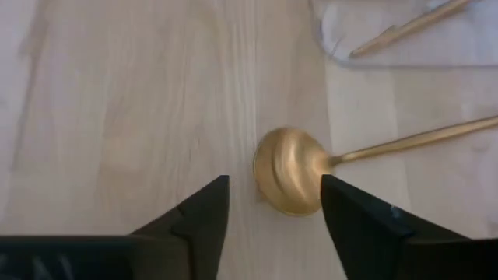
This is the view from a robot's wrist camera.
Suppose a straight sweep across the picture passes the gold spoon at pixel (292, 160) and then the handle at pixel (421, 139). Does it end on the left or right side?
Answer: right
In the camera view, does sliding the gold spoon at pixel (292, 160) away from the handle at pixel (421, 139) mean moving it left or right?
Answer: left
